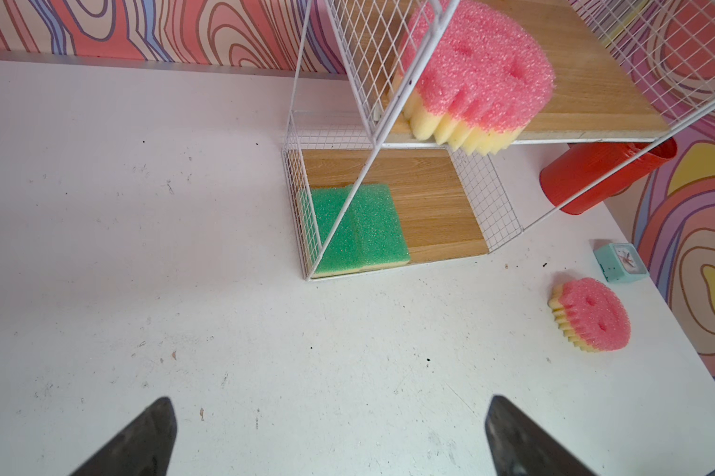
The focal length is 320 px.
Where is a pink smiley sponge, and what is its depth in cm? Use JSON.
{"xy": [589, 311], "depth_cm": 45.6}
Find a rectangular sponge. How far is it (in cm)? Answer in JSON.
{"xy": [366, 245], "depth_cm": 41.5}
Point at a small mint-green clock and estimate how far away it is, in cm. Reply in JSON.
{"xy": [617, 257], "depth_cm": 53.2}
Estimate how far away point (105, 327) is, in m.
0.33
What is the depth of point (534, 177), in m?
0.61
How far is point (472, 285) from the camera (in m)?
0.47
